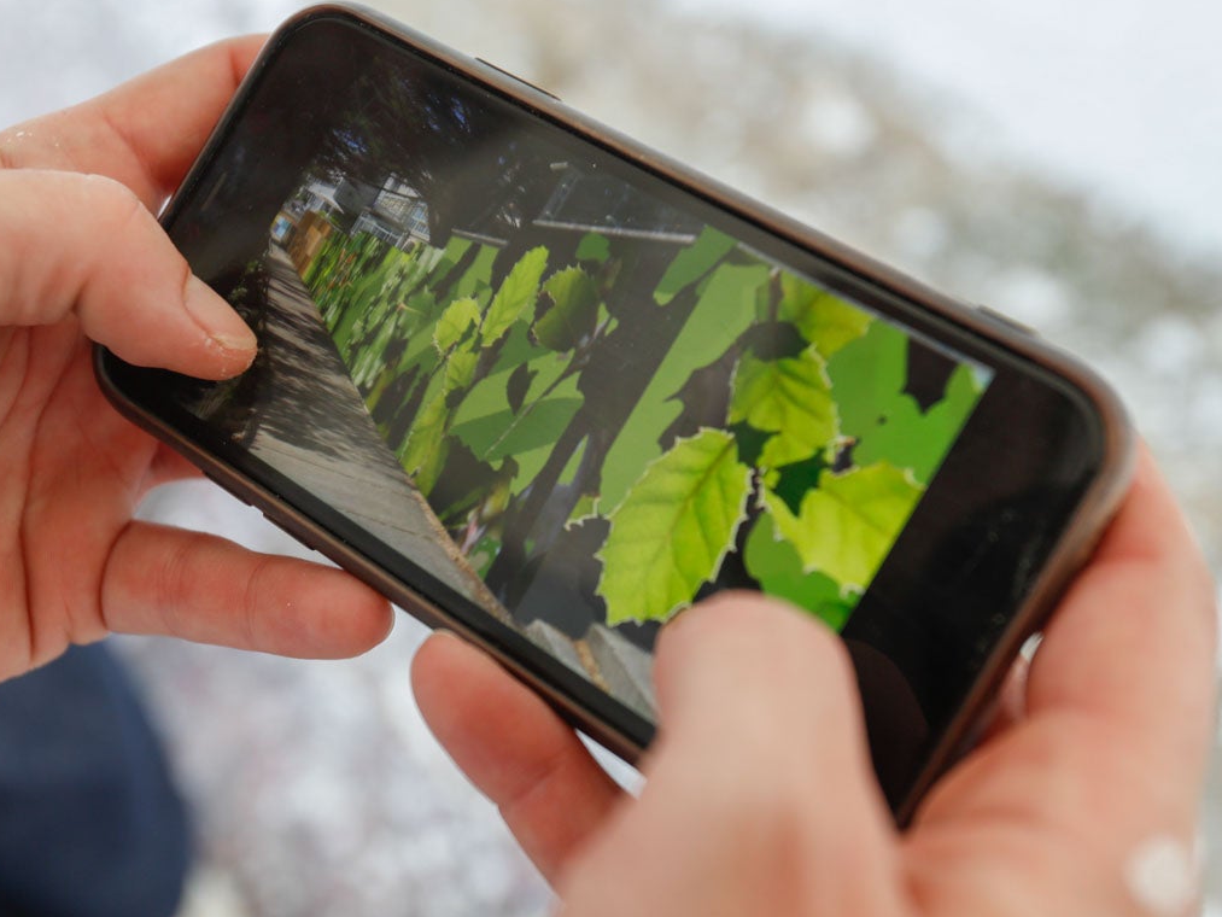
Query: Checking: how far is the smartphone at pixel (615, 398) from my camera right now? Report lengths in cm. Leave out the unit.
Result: 19.4
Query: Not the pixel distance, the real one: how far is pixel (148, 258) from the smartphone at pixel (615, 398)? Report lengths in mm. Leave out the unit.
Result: 69
